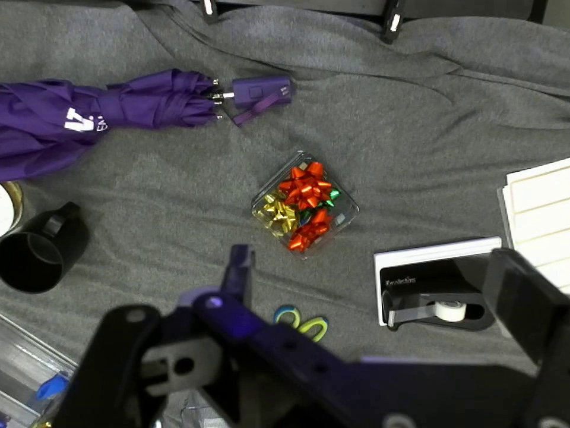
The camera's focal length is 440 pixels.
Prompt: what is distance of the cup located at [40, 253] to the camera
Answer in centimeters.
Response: 60.0 centimeters.

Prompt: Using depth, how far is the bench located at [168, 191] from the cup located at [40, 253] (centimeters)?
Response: 19.1 centimeters.

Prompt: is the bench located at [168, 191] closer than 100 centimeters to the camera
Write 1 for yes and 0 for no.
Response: 1

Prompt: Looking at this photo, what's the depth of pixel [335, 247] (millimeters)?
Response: 658 millimeters.

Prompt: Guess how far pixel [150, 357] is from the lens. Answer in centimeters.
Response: 10.0 centimeters.

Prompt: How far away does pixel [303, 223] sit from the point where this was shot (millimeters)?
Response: 545 millimeters.

